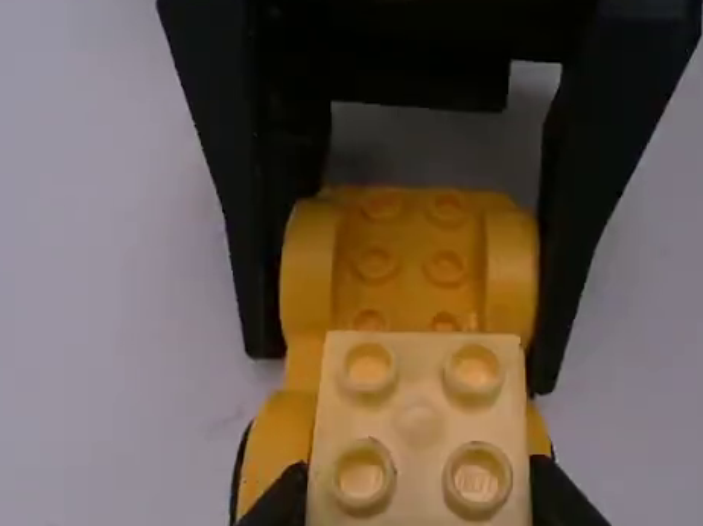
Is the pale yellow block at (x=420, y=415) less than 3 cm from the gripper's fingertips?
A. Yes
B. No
A
